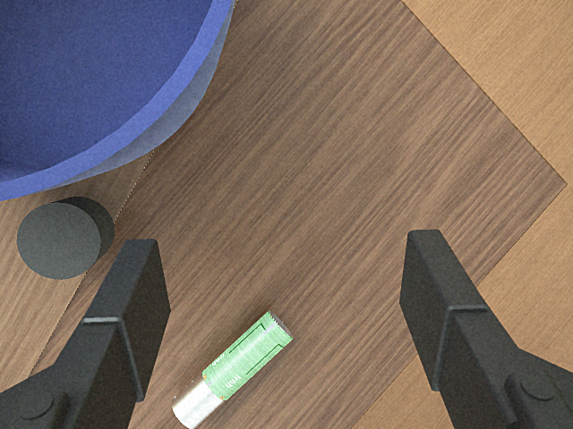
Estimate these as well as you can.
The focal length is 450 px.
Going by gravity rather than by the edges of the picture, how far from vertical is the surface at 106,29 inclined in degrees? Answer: 90
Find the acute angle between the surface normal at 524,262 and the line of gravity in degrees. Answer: 0
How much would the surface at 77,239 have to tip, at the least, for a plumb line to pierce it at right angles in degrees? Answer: 0
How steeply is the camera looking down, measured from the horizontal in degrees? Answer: 78
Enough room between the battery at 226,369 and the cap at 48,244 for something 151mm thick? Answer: No
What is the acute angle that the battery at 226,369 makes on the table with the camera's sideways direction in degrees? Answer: 42
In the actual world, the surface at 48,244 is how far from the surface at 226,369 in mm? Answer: 97
